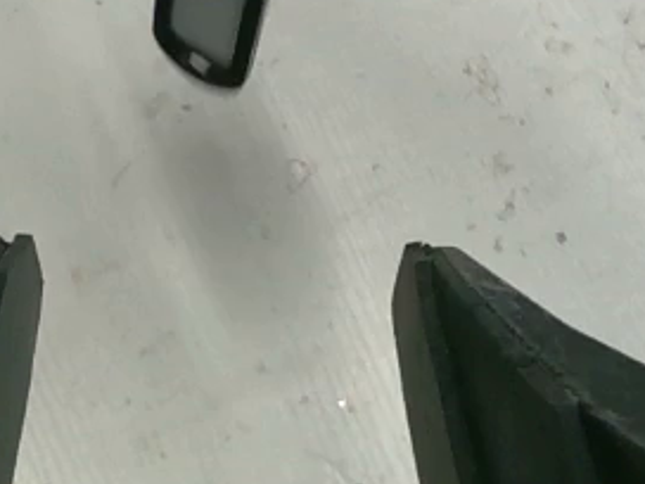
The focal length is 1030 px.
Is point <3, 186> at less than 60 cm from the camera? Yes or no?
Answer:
Yes
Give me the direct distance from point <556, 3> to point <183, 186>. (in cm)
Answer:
Around 16.1 cm
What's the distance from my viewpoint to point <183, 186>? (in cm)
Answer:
Around 37.1 cm
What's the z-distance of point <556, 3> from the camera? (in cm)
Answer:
Around 40.2 cm
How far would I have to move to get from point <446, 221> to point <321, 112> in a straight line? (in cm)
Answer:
Around 6.1 cm
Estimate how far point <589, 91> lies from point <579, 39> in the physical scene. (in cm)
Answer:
Around 2.2 cm
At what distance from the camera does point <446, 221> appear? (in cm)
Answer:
Around 37.2 cm
